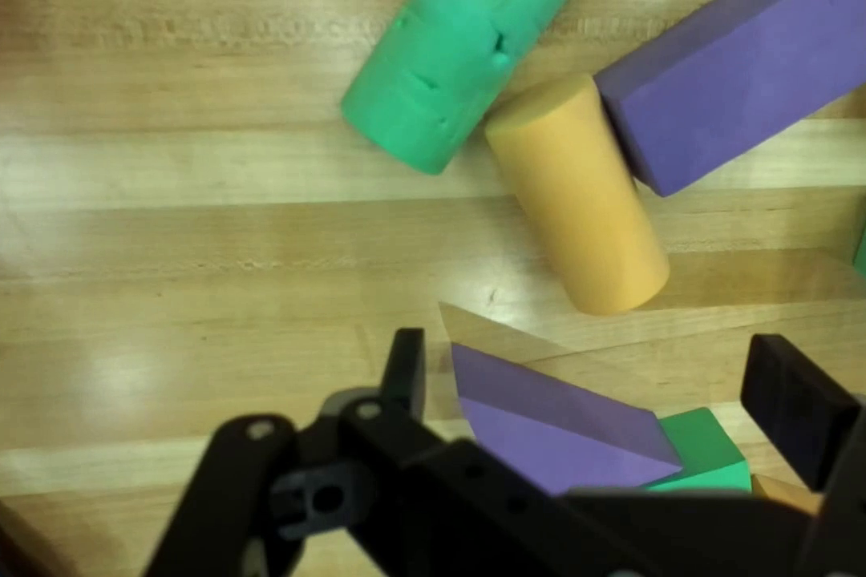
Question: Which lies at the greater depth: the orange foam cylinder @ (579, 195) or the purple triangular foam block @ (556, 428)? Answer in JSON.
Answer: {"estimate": "purple triangular foam block"}

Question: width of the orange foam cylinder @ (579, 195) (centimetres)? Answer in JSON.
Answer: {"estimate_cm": 3.5}

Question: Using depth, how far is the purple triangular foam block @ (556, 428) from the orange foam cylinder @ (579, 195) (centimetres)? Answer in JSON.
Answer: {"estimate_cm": 9.5}

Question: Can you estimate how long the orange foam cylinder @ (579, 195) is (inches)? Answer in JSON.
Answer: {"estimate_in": 3.1}

